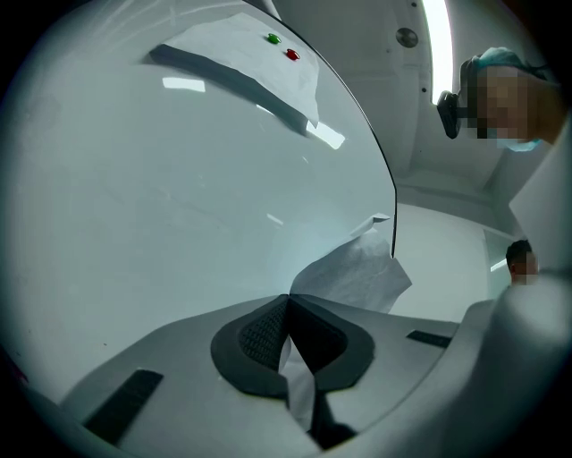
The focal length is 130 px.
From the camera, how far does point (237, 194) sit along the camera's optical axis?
0.305 ft

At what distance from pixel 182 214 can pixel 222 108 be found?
0.093 m

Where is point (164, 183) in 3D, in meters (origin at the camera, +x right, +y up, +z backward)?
(-0.075, 0.027, -0.063)

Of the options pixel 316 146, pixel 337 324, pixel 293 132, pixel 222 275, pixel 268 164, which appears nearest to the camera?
pixel 337 324

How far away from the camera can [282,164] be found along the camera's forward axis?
0.120 m

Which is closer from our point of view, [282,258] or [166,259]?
[166,259]

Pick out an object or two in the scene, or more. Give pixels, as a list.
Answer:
- sheet (354, 272)

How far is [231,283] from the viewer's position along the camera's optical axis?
0.285ft

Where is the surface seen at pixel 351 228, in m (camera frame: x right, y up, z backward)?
(0.099, 0.000, -0.192)

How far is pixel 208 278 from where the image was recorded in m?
0.078

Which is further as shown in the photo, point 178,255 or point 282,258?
point 282,258

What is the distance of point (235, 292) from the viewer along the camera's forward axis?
0.088 metres

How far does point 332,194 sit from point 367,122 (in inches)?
16.62

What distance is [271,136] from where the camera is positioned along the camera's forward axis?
113 mm

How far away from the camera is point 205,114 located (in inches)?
2.99

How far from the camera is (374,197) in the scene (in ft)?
0.918

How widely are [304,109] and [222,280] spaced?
197mm

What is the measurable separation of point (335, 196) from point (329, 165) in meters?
0.042
